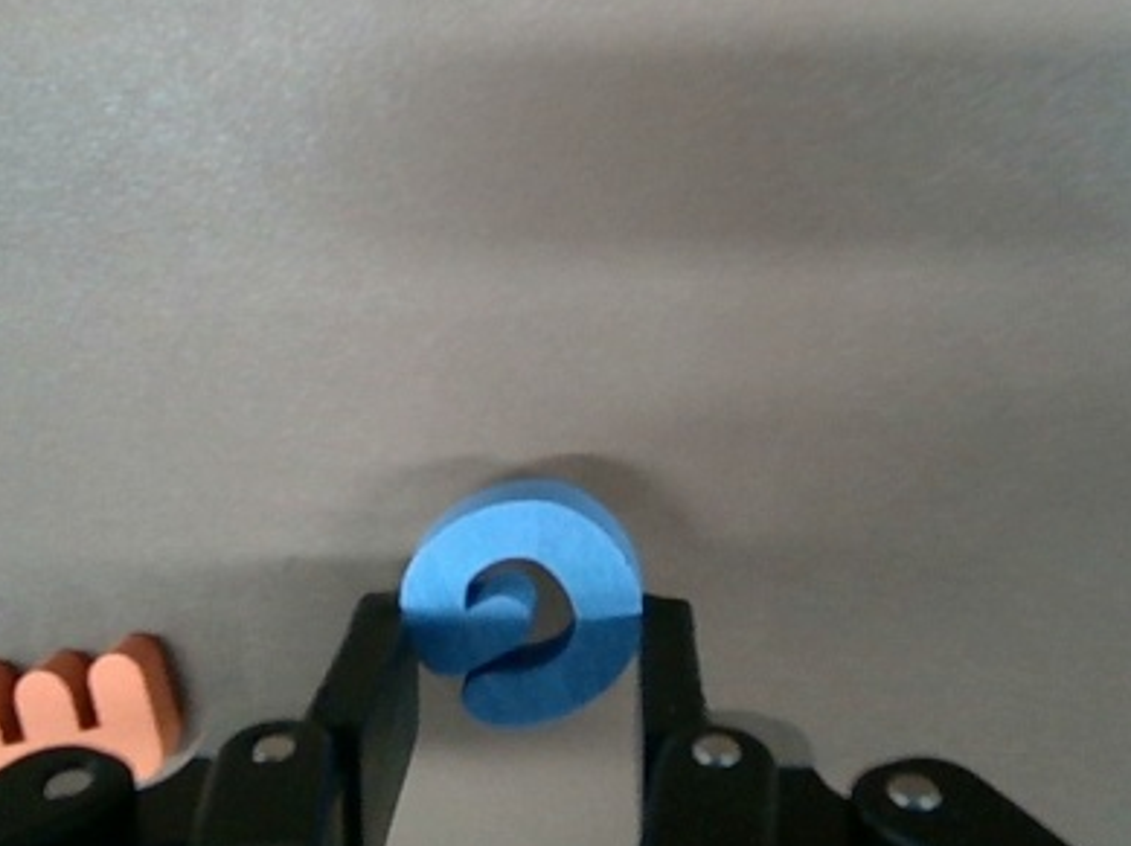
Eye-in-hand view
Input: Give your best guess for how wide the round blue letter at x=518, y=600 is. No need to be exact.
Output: approximately 3 centimeters
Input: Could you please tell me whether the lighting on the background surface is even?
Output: No, there are soft shadows and brighter patches across it.
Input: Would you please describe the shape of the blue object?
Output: Rounded and curled, like a letter e
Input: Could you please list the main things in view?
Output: Two letter-shaped pieces, black gripper, grey surface
